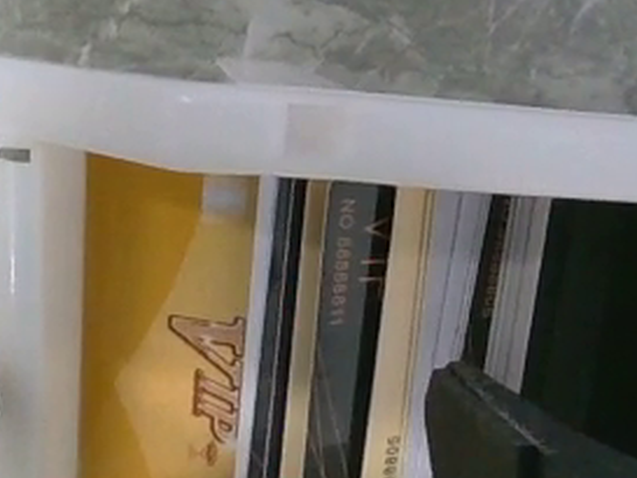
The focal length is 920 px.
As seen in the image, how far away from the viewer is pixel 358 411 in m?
0.19

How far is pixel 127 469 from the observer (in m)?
0.19

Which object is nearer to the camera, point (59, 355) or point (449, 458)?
point (449, 458)

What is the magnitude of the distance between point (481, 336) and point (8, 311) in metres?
0.09

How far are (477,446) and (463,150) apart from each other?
3.6 cm

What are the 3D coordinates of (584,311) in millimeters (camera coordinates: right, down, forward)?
(54, 15, 190)

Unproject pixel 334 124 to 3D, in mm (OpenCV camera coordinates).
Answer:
(2, -14, 111)

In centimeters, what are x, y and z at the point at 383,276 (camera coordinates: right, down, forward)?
(1.2, 0.7, 18.0)

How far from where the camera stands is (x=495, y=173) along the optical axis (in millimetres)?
115

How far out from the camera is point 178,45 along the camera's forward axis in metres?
0.18

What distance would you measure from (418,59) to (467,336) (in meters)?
0.06

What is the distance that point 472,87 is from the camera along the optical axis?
0.630 ft

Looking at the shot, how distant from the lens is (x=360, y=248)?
0.585ft

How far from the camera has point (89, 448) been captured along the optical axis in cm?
18.7

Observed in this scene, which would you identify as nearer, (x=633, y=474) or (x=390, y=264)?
(x=633, y=474)

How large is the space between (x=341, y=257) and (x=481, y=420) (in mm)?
71

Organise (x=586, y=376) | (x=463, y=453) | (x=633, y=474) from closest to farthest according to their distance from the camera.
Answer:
(x=633, y=474) → (x=463, y=453) → (x=586, y=376)

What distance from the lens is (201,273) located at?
18.0 centimetres

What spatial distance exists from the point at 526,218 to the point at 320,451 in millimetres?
62

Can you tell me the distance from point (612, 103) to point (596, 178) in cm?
8.7

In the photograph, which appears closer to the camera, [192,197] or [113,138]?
[113,138]

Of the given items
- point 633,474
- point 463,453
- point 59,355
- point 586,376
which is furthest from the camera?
point 586,376

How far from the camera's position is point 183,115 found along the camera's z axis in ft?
0.36
